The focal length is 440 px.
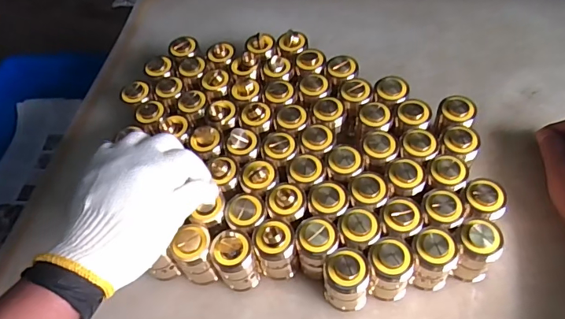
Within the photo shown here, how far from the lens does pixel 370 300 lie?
42.0 cm

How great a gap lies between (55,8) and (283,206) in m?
2.33

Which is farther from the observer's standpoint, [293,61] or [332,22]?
[332,22]

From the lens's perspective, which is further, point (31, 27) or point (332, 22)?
point (31, 27)

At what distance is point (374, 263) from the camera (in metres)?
0.38

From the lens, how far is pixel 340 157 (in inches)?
17.21

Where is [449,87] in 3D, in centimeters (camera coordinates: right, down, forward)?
(20.7, -9.0, 54.8)

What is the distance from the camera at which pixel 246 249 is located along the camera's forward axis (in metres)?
0.40

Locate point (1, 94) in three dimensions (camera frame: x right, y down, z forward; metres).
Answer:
(-0.584, -0.136, 0.931)

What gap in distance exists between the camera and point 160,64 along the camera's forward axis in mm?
542

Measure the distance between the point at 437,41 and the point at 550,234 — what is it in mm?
284

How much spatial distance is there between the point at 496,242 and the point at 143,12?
582mm

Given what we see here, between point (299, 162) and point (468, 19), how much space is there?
0.36m

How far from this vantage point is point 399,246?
37.9 cm

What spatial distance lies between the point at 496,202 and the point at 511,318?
0.341 feet

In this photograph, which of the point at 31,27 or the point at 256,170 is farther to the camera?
the point at 31,27

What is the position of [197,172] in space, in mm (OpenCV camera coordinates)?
(-77, 11, 402)

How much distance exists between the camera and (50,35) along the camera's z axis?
2320 mm

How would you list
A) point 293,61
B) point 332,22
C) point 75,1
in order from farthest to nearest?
point 75,1
point 332,22
point 293,61

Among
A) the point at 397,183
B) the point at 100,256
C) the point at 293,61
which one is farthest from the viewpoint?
the point at 293,61

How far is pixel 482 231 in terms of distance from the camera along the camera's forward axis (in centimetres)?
37.8

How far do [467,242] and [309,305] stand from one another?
154 millimetres

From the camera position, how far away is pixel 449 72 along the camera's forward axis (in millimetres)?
560
